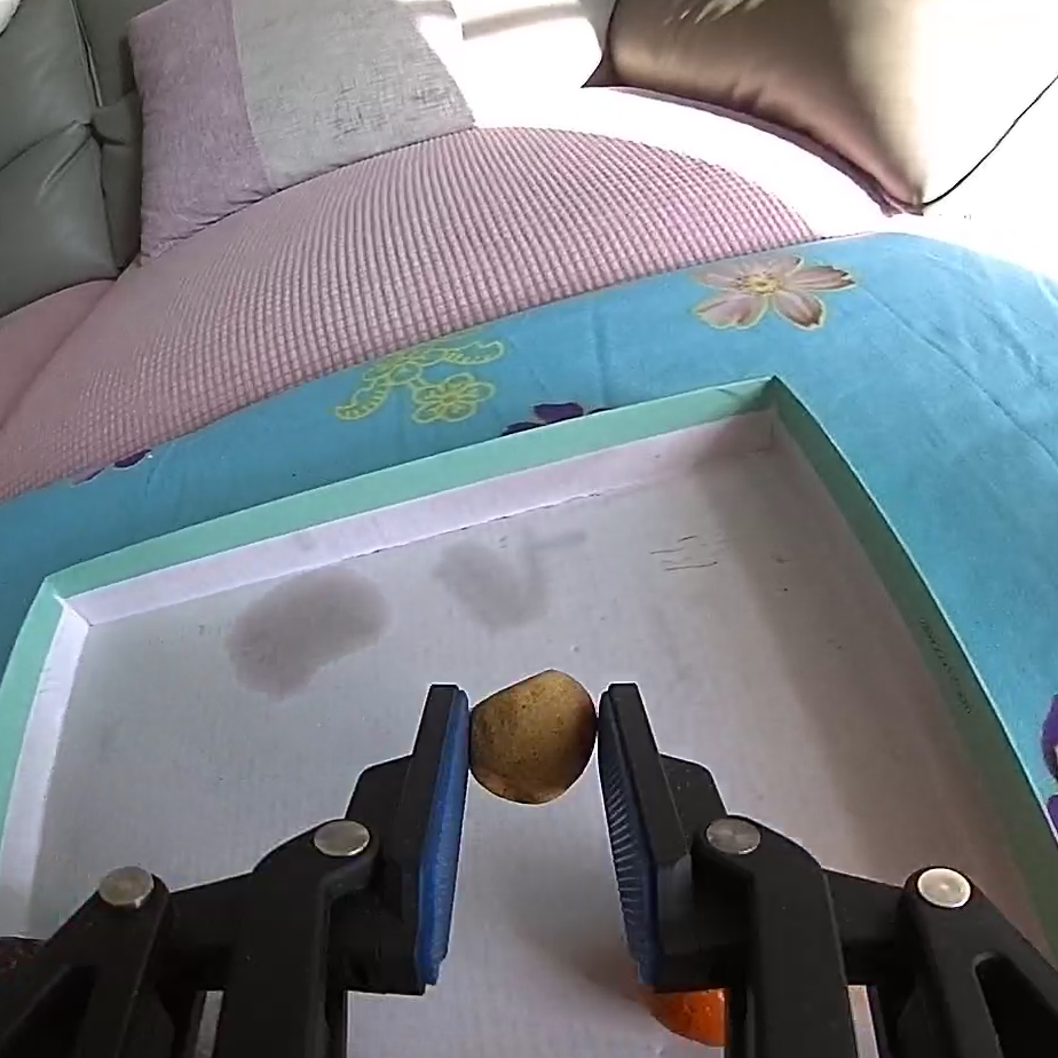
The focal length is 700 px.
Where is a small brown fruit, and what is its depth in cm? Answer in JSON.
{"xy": [537, 727], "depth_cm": 12.1}
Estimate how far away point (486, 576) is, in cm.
22.8
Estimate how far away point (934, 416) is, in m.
0.231
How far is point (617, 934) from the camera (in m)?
0.143
